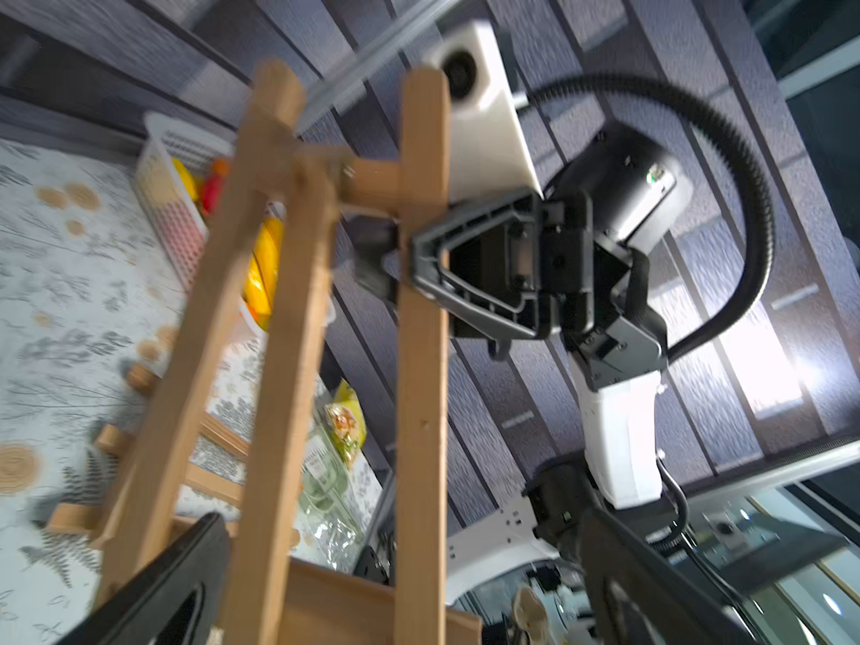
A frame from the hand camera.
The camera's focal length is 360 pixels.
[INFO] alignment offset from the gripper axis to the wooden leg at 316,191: left: 3.6 centimeters, up: 6.4 centimeters
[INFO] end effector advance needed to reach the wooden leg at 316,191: 10.1 centimeters
